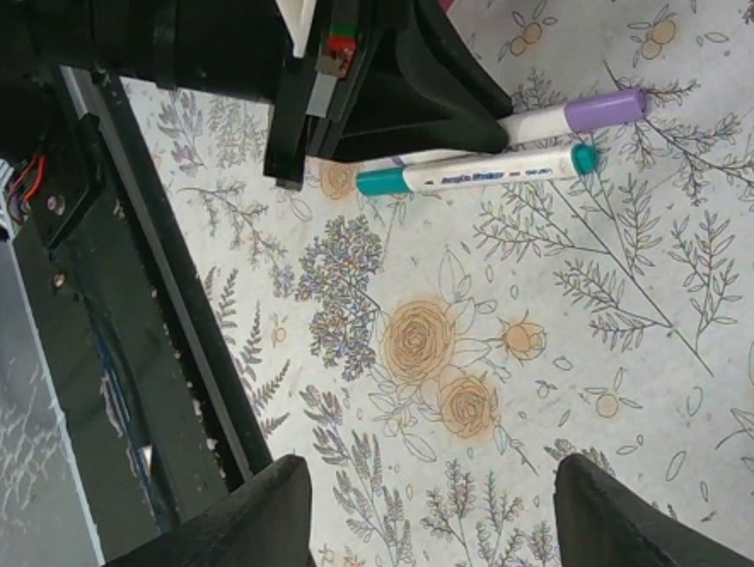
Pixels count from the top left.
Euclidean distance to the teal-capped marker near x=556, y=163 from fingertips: 19.3 centimetres
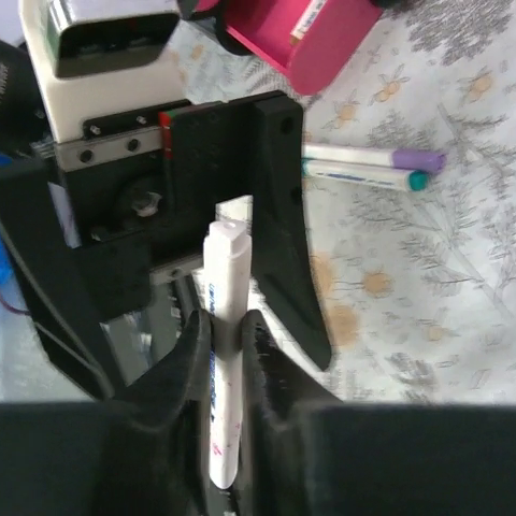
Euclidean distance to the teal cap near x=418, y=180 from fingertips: 18.9 centimetres
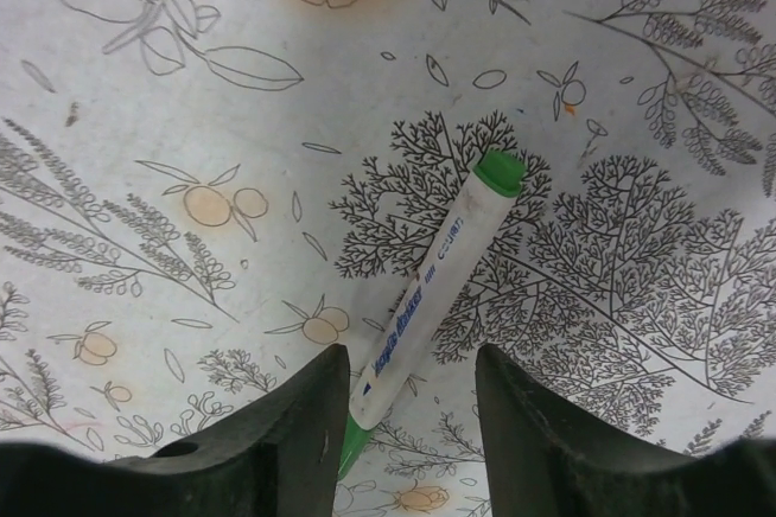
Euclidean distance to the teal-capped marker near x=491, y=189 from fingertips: 5.5 centimetres
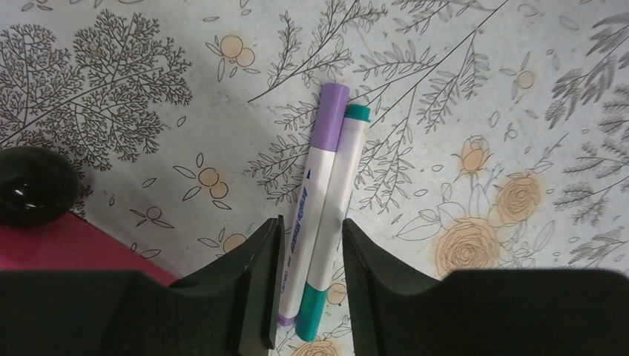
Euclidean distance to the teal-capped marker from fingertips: 4.8 centimetres
